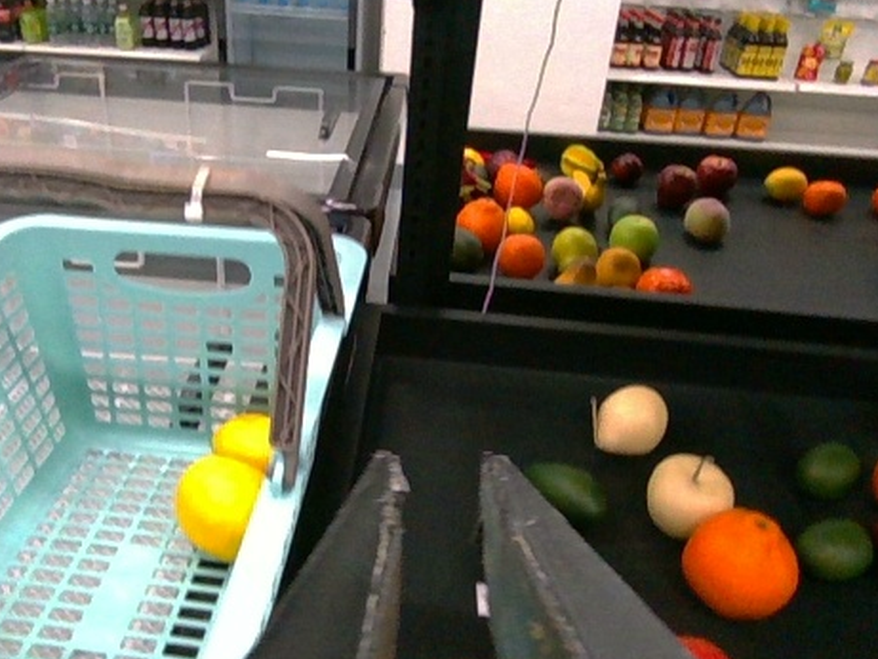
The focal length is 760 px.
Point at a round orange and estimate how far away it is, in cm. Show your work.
Pixel: (738, 559)
Opposite edges: (705, 602), (780, 526)
Span in the image = sqrt((780 - 705)**2 + (602 - 526)**2) = 107 px
True span ~ 9.6 cm
Depth = focal length * true span / span in the image = 760 * 9.6 / 107 = 68.2 cm
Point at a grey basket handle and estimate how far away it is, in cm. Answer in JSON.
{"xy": [52, 178], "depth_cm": 34.1}
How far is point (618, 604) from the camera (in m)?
0.072
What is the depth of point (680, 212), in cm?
153.7
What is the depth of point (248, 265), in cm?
55.6
